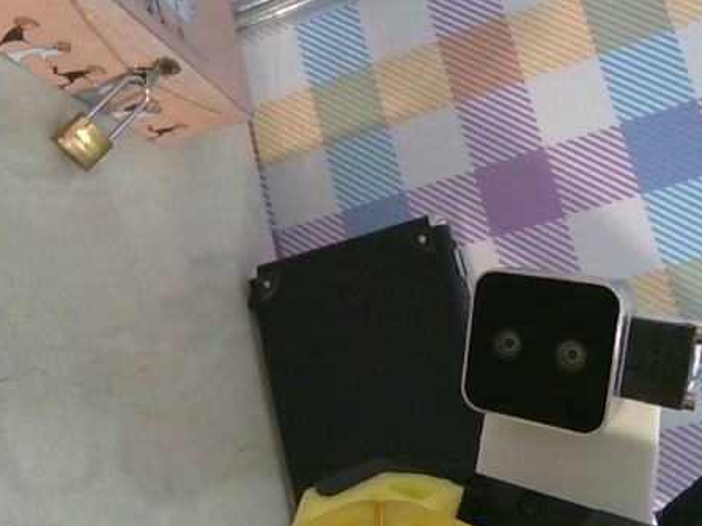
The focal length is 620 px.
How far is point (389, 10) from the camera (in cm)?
80.4
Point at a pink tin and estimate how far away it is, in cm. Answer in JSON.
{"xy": [79, 2], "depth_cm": 34.3}
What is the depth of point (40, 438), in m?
0.326
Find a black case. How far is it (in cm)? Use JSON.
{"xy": [362, 317], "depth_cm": 58.1}
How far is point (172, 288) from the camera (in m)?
0.495
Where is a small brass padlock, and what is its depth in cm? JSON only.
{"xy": [79, 139], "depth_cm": 40.3}
